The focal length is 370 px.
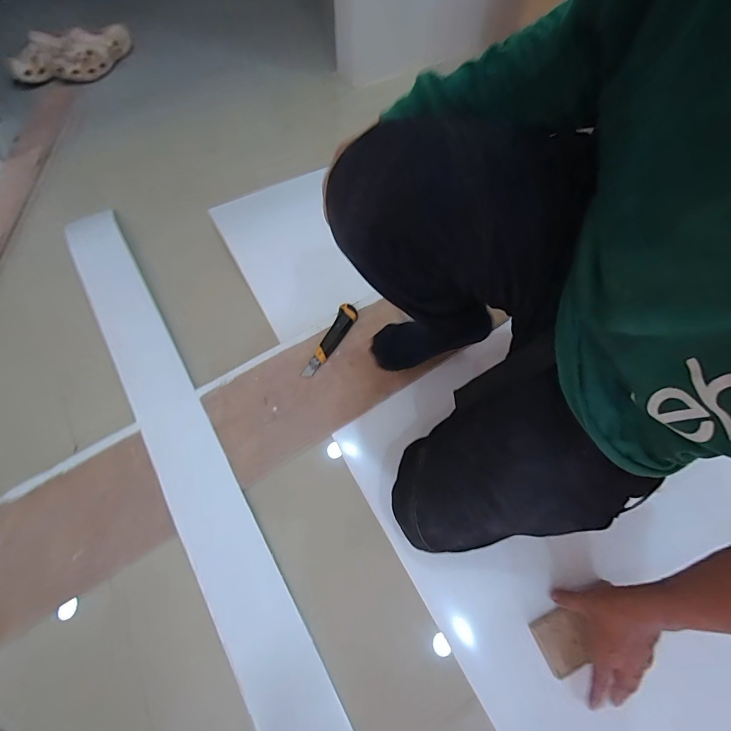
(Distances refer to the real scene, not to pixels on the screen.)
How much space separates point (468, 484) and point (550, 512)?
97 millimetres

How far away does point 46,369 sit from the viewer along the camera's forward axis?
776mm

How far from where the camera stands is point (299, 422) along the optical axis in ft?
2.196

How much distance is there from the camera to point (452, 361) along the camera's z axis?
0.735 meters

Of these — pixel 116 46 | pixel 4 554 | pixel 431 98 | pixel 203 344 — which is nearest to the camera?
pixel 431 98

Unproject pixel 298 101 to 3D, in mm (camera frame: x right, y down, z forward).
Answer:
(-203, -799, 1111)

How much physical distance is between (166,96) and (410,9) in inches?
33.11

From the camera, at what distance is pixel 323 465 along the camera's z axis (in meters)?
1.030

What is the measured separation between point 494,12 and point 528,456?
1.335m

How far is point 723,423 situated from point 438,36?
4.424 ft

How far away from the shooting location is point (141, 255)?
33.12 inches

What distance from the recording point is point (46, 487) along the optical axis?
608mm

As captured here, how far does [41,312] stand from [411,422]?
812mm

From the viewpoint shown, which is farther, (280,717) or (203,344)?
(203,344)

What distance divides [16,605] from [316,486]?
1.916 feet

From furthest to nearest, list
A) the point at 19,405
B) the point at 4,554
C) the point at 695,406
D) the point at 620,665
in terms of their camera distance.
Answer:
the point at 19,405, the point at 4,554, the point at 620,665, the point at 695,406

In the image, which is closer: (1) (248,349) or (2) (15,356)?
(2) (15,356)

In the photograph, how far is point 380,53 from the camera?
1.097 m

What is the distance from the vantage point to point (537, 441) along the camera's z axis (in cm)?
41.9

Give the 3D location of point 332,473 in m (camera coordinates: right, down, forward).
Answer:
(-0.091, 0.295, 1.031)

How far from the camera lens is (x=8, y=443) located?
69.5cm

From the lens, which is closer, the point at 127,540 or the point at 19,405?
the point at 127,540

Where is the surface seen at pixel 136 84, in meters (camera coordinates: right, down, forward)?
(-0.724, -0.887, 1.162)
